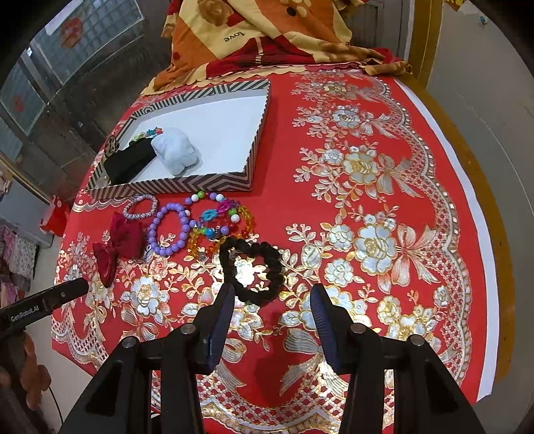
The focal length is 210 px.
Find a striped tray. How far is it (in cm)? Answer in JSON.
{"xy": [230, 181], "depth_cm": 21.6}
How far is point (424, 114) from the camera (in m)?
0.26
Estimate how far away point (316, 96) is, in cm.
30.3
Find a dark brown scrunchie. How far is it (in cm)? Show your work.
Position in the image: (266, 250)
Edge pixels: (222, 268), (283, 277)
Span in pixels = sqrt((283 - 222)^2 + (277 - 268)^2) = 62 px
Real span: about 6.0 cm
Distance = focal length * real span / span in pixels = 210 * 6.0 / 62 = 20.3 cm
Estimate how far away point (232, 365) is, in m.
0.17
